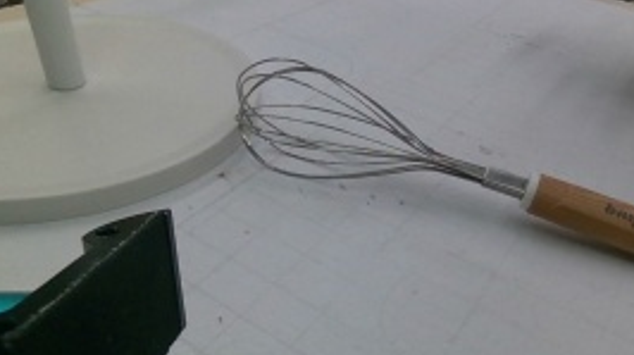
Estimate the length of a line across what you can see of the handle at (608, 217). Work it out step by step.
True size: about 1.9 cm
Edge pixels: (600, 239), (615, 201)
Apparent size = sqrt((615 - 600)^2 + (239 - 201)^2) = 41 px
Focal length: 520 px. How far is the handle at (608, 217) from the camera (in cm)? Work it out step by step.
Distance = focal length * true size / apparent size = 520 * 1.9 / 41 = 24.1 cm
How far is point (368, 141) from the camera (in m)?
0.29
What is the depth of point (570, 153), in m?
0.31
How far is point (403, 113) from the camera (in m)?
0.33
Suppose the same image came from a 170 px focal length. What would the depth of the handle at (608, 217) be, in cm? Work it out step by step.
Distance = focal length * true size / apparent size = 170 * 1.9 / 41 = 7.9 cm
